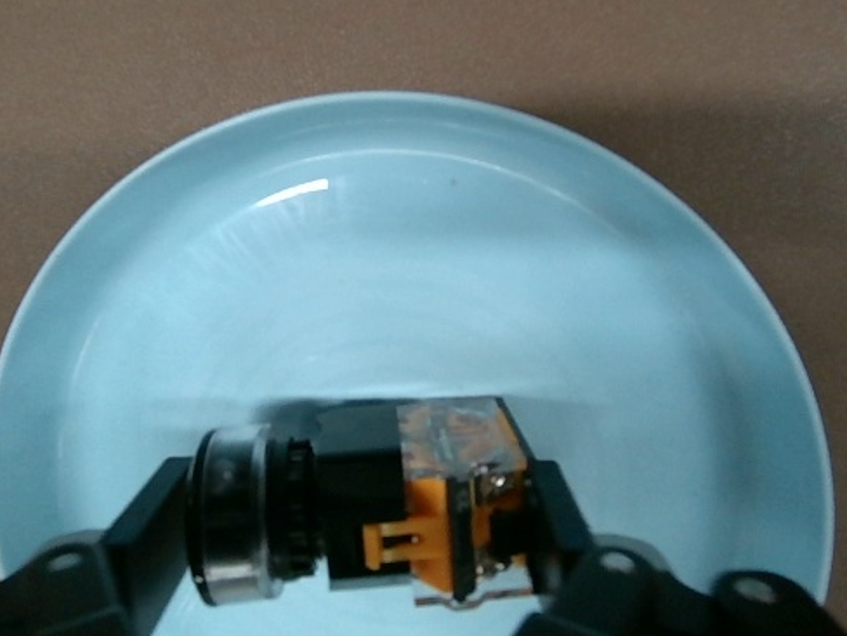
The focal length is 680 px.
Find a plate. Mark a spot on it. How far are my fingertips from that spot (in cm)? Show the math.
Where the fingertips would meet: at (360, 507), depth: about 16.4 cm
Plate: at (375, 244), depth: about 14.9 cm
Forward = object depth - fingertip depth = 14.9 - 16.4 = -1.5 cm
Right of the fingertips: about 0.4 cm
Down from the fingertips: about -6.4 cm
Distance = sqrt(forward^2 + right^2 + down^2) = sqrt((-1.5)^2 + 0.4^2 + (-6.4)^2) = 6.6 cm
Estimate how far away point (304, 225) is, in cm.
15.0
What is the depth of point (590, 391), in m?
0.149
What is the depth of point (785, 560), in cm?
14.1
